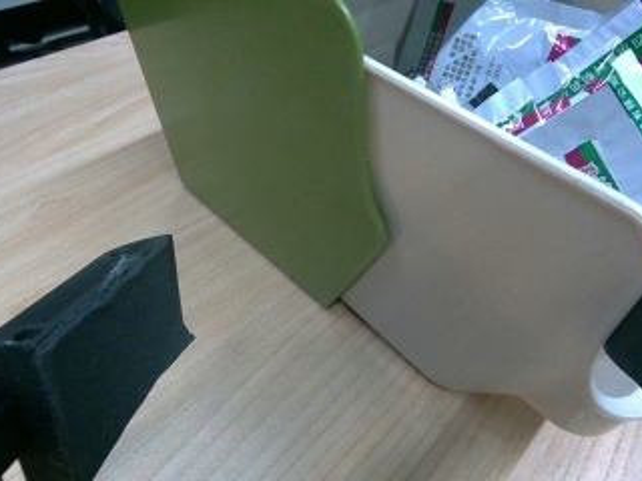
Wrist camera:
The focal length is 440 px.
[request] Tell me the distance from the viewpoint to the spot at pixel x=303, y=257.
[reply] About 6.9in
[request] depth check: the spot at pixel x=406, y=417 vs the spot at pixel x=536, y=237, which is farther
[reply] The spot at pixel x=406, y=417
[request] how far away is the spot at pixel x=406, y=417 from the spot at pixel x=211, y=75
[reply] About 5.6in
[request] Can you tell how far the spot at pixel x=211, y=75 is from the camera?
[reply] About 6.1in
